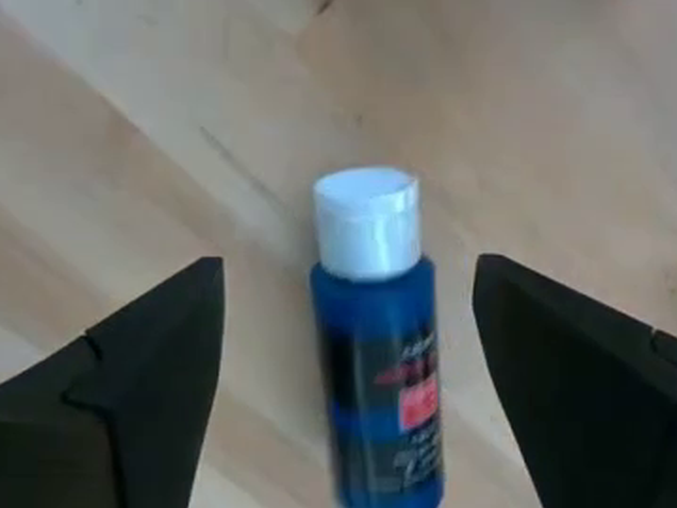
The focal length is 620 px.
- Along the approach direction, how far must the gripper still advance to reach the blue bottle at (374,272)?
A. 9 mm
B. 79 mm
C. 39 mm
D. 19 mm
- C. 39 mm
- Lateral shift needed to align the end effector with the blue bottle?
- 6 mm right
